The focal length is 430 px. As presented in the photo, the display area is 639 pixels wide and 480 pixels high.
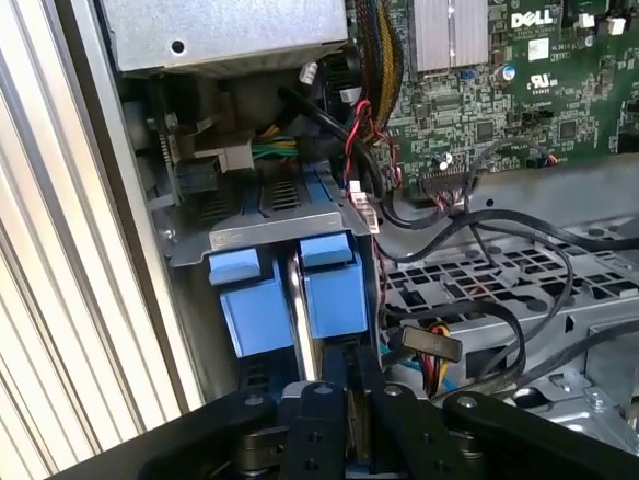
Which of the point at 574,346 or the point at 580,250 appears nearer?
the point at 574,346

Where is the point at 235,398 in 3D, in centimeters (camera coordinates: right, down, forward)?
(-2.1, 4.0, 10.9)

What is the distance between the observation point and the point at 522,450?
90mm

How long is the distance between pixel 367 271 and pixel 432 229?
16.2 centimetres

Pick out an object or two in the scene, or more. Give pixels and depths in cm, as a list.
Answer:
- disk (305,339): 16.1 cm

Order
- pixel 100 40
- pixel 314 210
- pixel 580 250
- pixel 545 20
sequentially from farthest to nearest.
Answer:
1. pixel 580 250
2. pixel 545 20
3. pixel 314 210
4. pixel 100 40

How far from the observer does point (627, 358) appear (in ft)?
0.702

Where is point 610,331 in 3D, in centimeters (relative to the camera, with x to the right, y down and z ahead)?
(15.0, 4.7, 22.1)

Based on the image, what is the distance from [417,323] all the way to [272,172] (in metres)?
0.117

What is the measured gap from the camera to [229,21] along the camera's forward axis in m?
0.112

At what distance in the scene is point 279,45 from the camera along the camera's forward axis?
115 millimetres

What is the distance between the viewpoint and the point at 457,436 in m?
0.099

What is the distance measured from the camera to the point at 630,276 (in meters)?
0.258

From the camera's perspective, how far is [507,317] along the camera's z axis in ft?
0.753

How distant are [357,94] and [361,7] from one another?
0.150 feet

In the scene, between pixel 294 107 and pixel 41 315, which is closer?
pixel 294 107

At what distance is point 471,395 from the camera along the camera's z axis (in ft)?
0.353

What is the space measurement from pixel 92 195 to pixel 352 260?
0.218 metres
